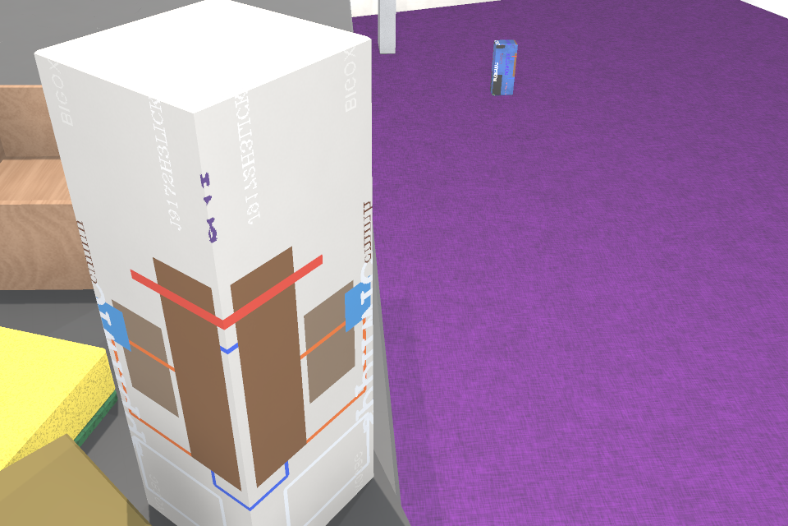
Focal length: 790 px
Can you tell how far the box seen at 229,251 is from the camera, in metres? Number only.
0.22
Can you tell how far the surface at 469,66 is from the camera, in metres? Number only.
3.31
Can you tell how far the surface at 536,121 is from the camera, in metres? Number only.
2.86
Can you tell how far the surface at 613,212 is from the camera, in metres? Number only.
2.33
Can you tell how far the surface at 656,394 is from the camera, in metres? Number only.
1.70
